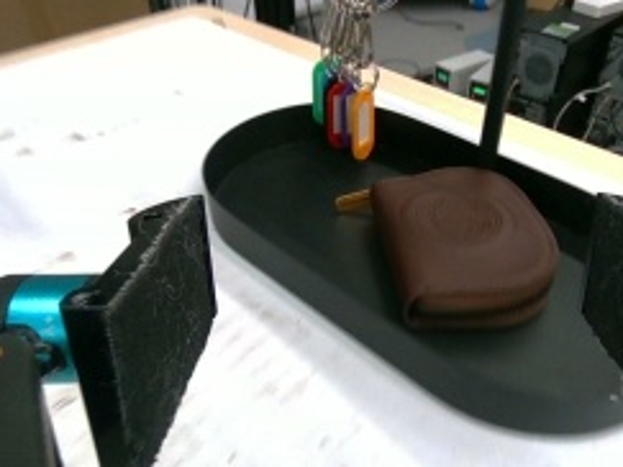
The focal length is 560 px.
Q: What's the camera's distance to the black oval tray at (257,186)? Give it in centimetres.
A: 37.6
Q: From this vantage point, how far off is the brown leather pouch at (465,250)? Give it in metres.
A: 0.273
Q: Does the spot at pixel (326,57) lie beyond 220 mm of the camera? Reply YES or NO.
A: YES.
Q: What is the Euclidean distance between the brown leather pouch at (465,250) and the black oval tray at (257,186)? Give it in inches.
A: 6.2
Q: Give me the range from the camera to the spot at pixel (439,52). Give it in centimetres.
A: 233.8
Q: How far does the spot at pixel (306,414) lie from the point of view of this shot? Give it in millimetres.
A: 236
